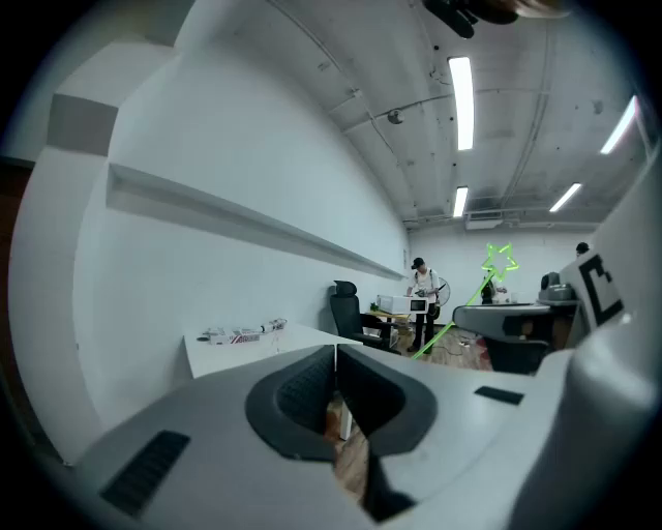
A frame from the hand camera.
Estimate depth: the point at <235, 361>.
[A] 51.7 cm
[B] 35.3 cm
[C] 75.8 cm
A
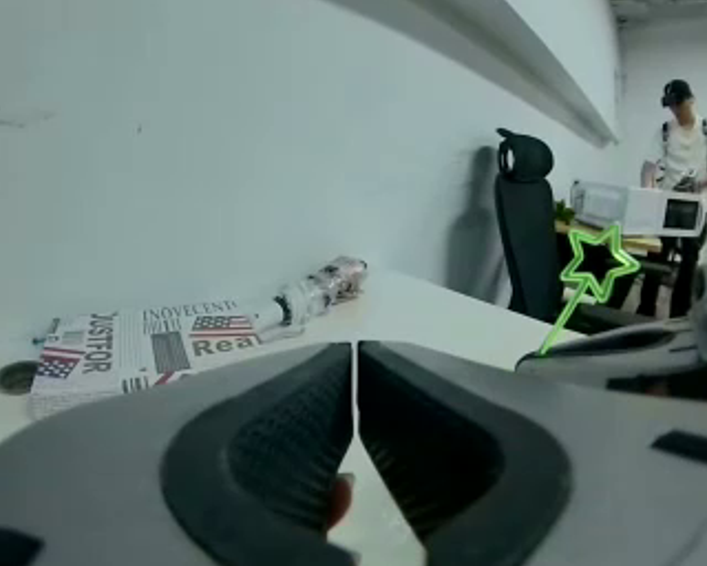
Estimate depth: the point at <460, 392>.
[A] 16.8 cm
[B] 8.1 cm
B
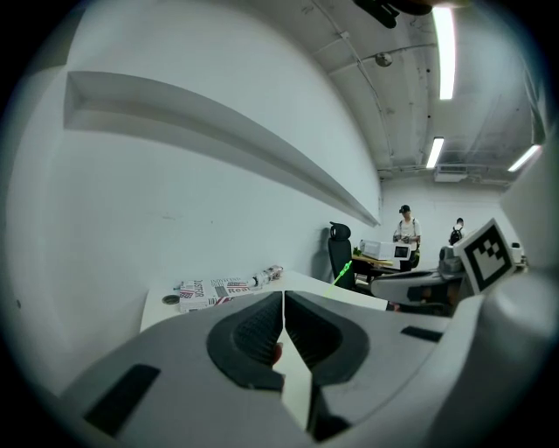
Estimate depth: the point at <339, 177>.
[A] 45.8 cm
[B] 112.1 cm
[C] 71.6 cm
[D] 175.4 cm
B
